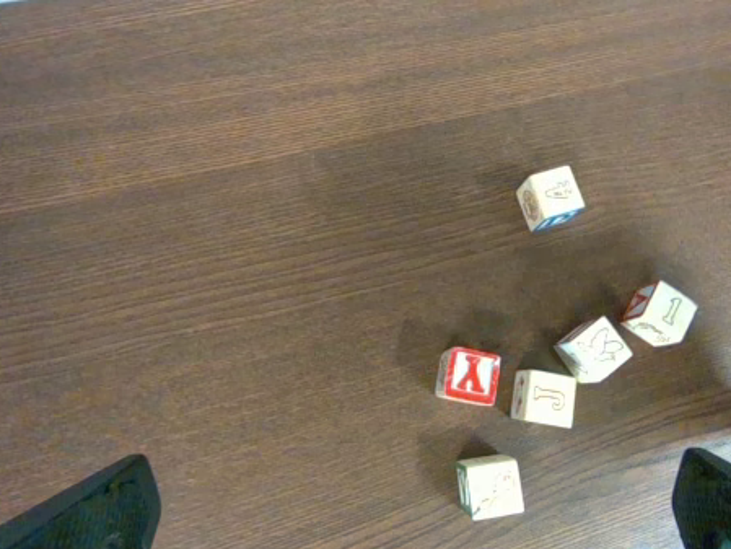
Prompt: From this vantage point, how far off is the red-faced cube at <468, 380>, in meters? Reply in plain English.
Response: The red-faced cube at <468, 380> sits 0.311 m from the camera.

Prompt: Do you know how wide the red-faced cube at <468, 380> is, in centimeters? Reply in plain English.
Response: Width-wise, the red-faced cube at <468, 380> comes in at 3.5 cm.

